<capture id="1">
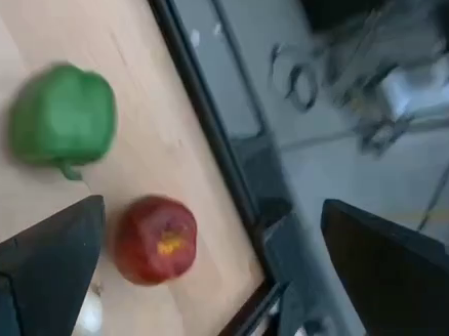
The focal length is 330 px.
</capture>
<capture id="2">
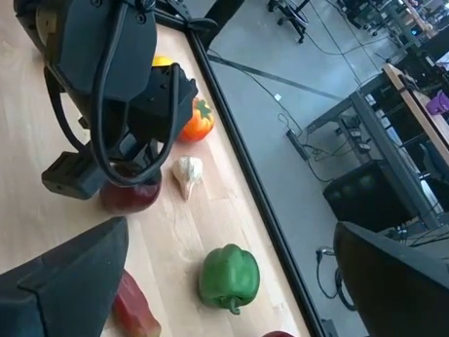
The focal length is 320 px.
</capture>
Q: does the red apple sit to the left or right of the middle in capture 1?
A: left
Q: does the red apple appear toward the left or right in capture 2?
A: left
